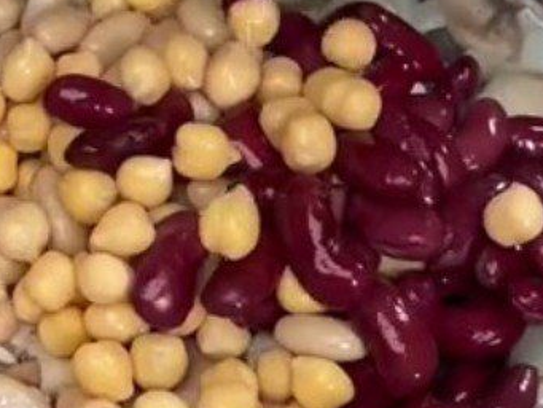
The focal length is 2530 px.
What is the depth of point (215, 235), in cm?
43.7
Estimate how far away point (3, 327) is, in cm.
45.7
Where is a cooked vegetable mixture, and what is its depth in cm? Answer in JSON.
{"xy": [190, 302], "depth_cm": 44.4}
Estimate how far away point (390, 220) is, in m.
0.43
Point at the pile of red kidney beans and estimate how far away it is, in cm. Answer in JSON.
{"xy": [410, 223], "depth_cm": 42.8}
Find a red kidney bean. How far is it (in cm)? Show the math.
Pixel: (322, 246)
Endpoints: (290, 184), (352, 306)
Size in pixels = √((352 − 290)² + (306 − 184)²) = 137 px
Real size ≈ 2.3 cm
Distance = focal length × real size / size in pixels = 2530 × 2.3 / 137 = 42.5 cm
